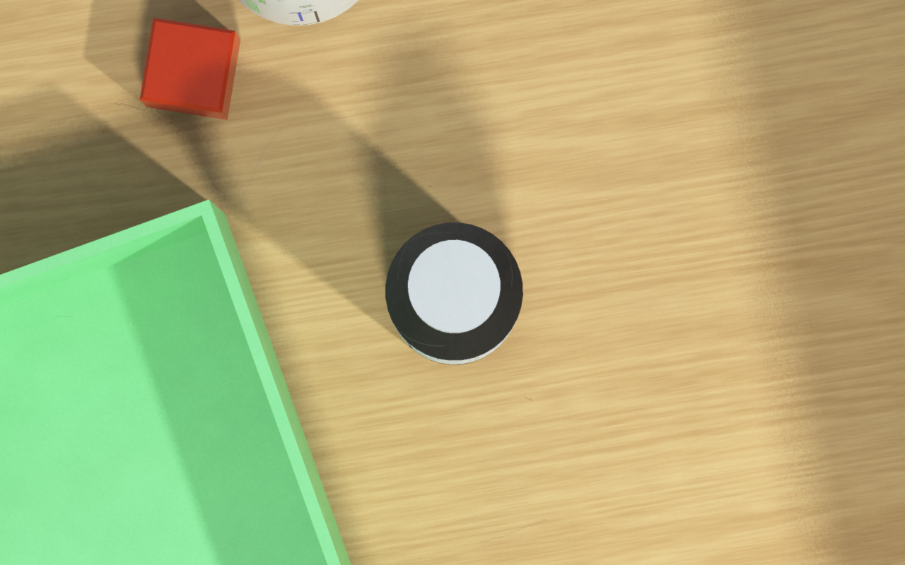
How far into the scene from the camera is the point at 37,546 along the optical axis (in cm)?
116.1

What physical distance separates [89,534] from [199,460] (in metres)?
0.05

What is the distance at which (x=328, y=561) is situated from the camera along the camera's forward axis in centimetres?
108.9

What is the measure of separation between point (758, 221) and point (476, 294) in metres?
0.17

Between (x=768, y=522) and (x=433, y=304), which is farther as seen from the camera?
(x=768, y=522)

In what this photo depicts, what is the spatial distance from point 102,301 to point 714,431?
229 millimetres

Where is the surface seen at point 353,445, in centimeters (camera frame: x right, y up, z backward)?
(-3.6, -6.0, -116.6)

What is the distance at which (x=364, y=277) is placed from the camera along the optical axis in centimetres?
116.8

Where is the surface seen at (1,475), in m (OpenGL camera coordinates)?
(-0.164, -0.070, -1.162)

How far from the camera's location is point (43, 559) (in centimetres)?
116.1

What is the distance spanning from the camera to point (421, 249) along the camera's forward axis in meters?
1.06

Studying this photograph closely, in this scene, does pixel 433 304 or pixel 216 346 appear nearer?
pixel 433 304

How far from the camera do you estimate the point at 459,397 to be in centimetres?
116.6

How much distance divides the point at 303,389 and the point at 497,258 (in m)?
0.14

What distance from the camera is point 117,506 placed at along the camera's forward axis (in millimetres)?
1162

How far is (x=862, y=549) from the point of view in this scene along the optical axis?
45.82 inches
